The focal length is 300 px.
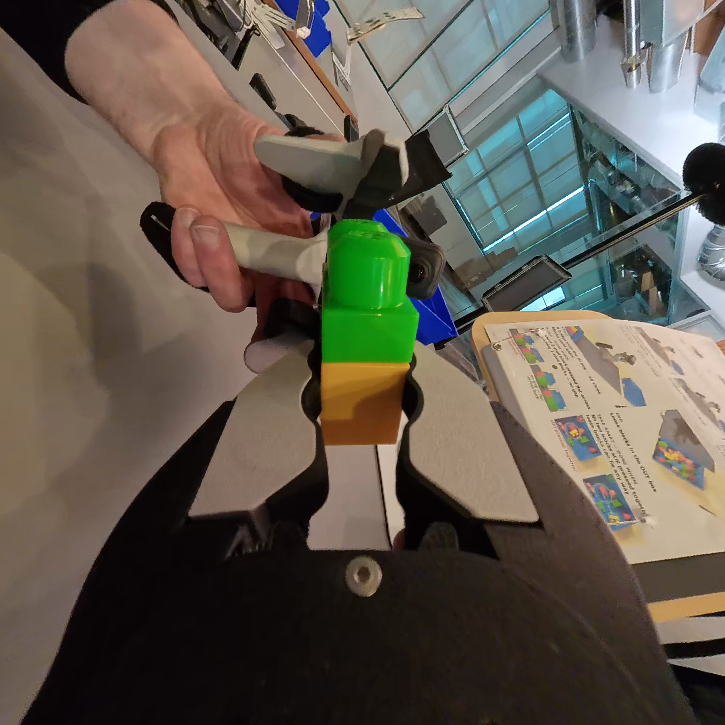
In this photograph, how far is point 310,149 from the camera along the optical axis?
123 mm

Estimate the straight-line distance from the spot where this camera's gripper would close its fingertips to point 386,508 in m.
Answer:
0.272

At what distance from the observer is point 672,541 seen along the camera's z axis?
0.918 feet

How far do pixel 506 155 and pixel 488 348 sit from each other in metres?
5.986

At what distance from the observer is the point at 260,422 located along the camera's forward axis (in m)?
0.085

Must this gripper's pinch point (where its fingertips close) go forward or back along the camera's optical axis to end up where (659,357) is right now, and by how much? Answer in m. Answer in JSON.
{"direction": "forward", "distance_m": 0.267}

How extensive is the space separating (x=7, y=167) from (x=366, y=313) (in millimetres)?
282

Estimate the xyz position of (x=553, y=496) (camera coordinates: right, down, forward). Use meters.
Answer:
(0.042, 0.030, 0.067)

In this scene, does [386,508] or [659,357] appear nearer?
[386,508]

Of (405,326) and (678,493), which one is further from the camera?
(678,493)

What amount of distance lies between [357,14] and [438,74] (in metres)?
1.269

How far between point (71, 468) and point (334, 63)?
2483mm

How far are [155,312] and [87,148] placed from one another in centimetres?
15.5

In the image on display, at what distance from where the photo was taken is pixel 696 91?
8.355ft

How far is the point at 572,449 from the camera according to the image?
322mm

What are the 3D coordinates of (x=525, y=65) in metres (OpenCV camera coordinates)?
(2.157, -3.927, 4.017)

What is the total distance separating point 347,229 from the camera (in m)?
0.105

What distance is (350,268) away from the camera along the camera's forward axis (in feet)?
0.305

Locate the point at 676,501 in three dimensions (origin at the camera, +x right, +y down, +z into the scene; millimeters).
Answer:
(310, 137, 301)

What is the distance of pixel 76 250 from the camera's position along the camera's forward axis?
0.213 metres

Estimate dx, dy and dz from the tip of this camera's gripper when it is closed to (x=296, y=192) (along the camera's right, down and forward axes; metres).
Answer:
(-0.035, -0.082, 0.015)

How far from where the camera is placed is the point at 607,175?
443.0 cm

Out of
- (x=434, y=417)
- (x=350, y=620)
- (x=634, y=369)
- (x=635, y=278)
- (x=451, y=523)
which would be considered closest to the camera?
(x=350, y=620)

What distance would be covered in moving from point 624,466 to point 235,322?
16.71 inches

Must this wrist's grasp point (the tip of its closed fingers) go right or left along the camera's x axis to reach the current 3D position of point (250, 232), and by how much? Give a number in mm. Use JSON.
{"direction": "left", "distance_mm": 63}

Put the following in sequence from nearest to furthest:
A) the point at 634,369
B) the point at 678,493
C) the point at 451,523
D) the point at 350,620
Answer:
the point at 350,620, the point at 451,523, the point at 678,493, the point at 634,369

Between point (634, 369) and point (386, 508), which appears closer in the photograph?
point (386, 508)
